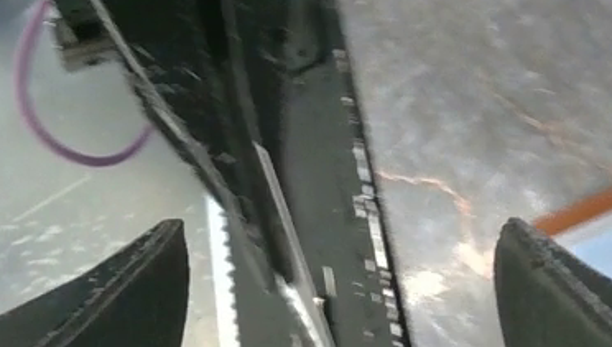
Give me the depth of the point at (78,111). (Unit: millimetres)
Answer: It's 636mm away.
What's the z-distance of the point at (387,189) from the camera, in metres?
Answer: About 0.434m.
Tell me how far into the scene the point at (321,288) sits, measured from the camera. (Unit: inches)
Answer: 17.4in from the camera.
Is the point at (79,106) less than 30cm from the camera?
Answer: no
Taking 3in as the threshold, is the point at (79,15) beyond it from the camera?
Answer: yes
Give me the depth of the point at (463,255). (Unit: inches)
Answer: About 15.5in.
